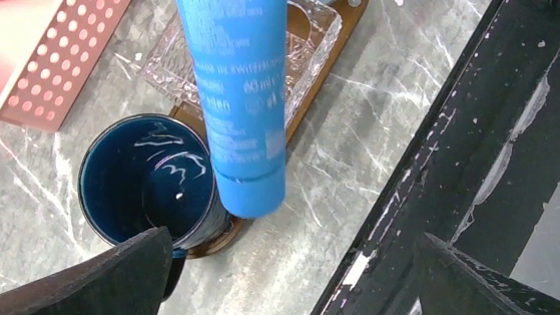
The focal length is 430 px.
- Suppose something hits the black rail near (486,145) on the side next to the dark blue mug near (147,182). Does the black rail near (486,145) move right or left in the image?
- Right
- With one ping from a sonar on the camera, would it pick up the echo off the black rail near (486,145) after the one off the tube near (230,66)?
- Yes
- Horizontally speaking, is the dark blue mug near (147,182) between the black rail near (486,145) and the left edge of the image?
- Yes
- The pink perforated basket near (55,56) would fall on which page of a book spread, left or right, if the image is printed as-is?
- Left
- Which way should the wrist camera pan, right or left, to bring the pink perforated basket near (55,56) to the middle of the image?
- Left
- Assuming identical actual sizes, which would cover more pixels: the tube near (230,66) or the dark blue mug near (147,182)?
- The tube
